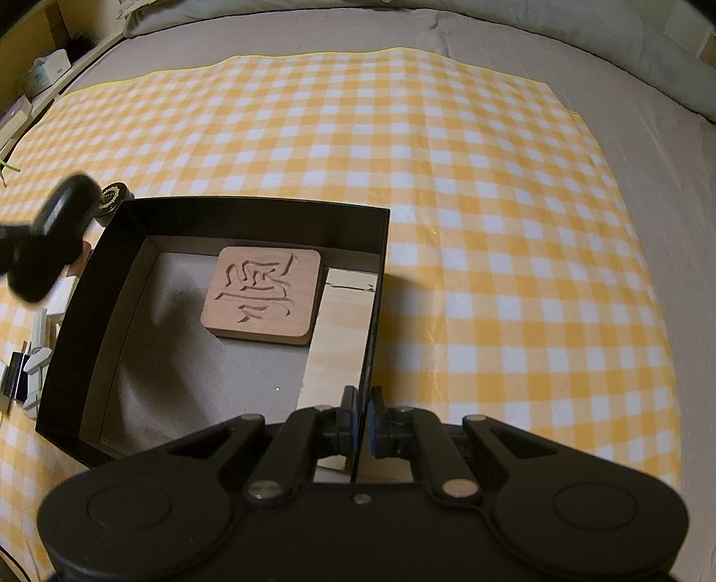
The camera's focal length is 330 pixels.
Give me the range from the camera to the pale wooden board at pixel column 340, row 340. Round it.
20 cm
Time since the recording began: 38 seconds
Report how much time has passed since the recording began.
38 seconds have passed since the recording began.
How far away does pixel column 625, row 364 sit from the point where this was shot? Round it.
21 cm
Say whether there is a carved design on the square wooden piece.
Yes, there is.
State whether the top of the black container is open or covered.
Open at the top.
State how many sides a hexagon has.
A hexagon has six sides.
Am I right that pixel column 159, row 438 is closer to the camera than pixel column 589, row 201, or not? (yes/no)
yes
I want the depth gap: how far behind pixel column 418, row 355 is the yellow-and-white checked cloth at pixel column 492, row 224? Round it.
5 cm
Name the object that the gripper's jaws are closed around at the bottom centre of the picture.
It is the side wall of a black box.
